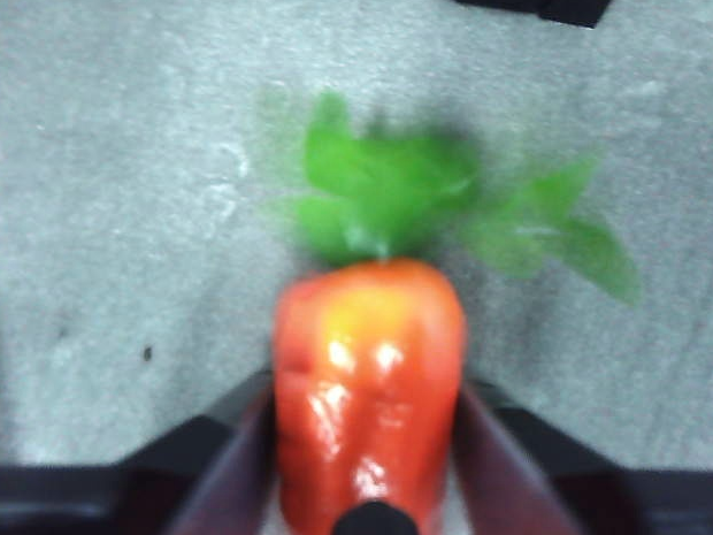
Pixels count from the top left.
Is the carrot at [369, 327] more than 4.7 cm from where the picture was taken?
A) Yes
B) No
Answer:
A
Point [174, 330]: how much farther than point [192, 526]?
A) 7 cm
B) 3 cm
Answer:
A
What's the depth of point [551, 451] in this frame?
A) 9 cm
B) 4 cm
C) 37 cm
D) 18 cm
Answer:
A
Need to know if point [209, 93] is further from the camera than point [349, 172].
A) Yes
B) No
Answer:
A
